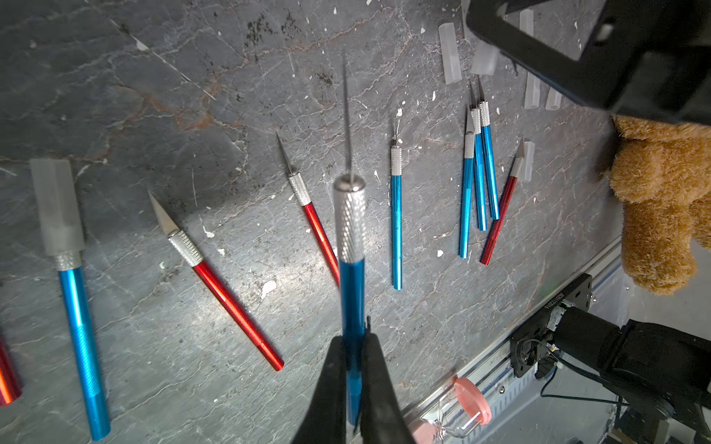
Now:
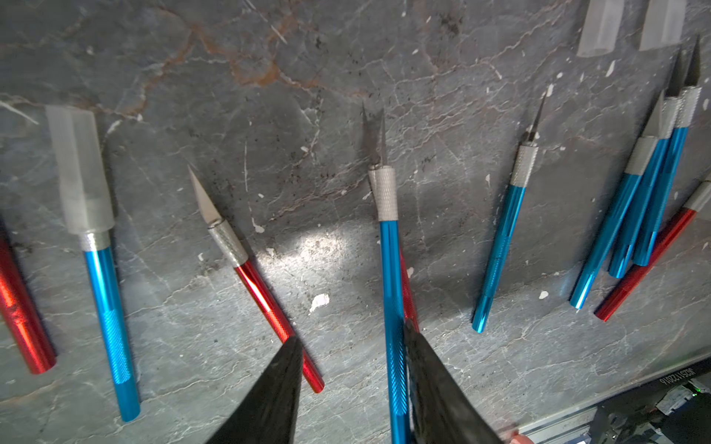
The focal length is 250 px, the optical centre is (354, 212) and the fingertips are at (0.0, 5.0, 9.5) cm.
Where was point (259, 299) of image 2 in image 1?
[218, 294]
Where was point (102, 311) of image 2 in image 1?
[74, 326]
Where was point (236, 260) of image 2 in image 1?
[193, 263]
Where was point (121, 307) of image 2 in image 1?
[90, 322]
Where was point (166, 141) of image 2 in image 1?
[128, 175]
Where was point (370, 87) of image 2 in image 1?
[280, 122]
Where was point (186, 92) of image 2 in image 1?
[142, 139]
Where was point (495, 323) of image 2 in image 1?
[411, 282]
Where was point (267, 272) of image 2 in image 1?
[220, 269]
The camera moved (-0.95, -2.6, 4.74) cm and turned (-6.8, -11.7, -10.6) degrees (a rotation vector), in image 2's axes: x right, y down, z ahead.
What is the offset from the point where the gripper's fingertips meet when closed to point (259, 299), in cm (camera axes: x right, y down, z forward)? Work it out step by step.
Match in image 1: (218, 294)
Lens distortion: small
With the camera's turn undone = (218, 294) rotated by (6.8, 11.7, 10.6) degrees = (272, 238)
Disparity in y = 238 - 299 = -61 px
Pixels from centre = 238 - 212 = 26 px
Depth = (focal length * move down - pixels from centre * move ahead) / disparity = (250 * (-2.6) - 26 * 4.74) / (-61) = (-650 - 123.24) / (-61) = -773.24 / (-61) = 12.7 cm
Right of the camera: about -4.9 cm
Down from the camera: about 4.2 cm
Offset = (right, down, depth) - fingertips = (-4.9, 4.2, 12.7) - (0.0, 5.0, 9.5) = (-4.9, -0.8, 3.2) cm
Between the fingers? no
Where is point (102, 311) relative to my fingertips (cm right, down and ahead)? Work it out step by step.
Match in image 1: (74, 326)
Lens distortion: small
With the camera's turn undone = (74, 326) rotated by (6.8, 11.7, 10.6) degrees = (165, 238)
Disparity in y = 238 - 311 = -73 px
Pixels from centre = 238 - 212 = 26 px
Depth = (focal length * move down - pixels from centre * move ahead) / disparity = (250 * (-2.6) - 26 * 4.74) / (-73) = (-650 - 123.24) / (-73) = -773.24 / (-73) = 10.6 cm
Right of the camera: about -10.8 cm
Down from the camera: about 4.0 cm
Offset = (right, down, depth) - fingertips = (-10.8, 4.0, 10.6) - (0.0, 5.0, 9.5) = (-10.8, -1.0, 1.1) cm
Between the fingers? no
